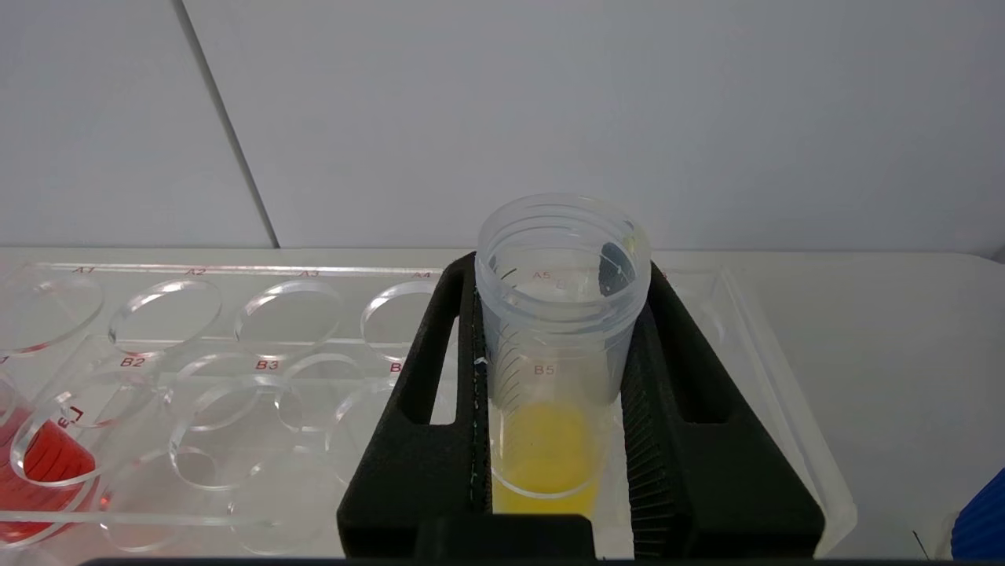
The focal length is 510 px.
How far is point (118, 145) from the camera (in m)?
0.24
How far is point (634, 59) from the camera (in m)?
0.21
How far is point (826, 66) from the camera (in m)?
0.21
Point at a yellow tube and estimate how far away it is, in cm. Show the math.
Location: (559, 345)
Edges: (486, 350), (627, 357)
Span in the image = √((627 − 486)² + (357 − 350)²) = 141 px
Actual span ≈ 3.2 cm
Distance = focal length × actual span / span in the image = 510 × 3.2 / 141 = 11.6 cm
